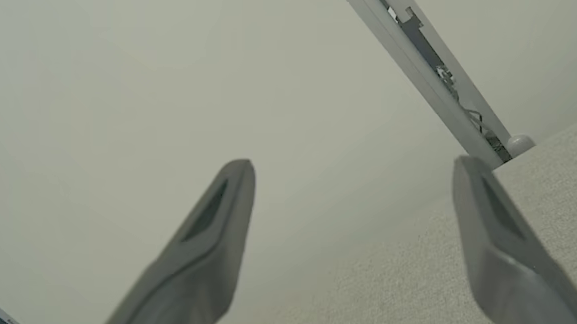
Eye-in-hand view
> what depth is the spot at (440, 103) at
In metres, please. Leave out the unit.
0.726
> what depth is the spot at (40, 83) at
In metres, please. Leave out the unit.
0.840
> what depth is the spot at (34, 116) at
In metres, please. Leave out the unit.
0.871
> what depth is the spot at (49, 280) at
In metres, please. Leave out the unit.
1.043
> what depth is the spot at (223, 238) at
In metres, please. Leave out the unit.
0.086
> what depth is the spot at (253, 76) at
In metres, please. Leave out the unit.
0.762
